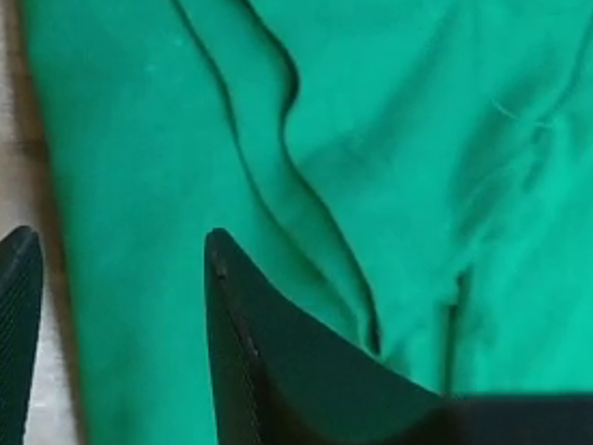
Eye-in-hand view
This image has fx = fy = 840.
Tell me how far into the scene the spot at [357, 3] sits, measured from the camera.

21.2 centimetres.

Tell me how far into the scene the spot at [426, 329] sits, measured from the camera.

24.7 centimetres.

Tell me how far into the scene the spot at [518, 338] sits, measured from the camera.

26.8 centimetres.

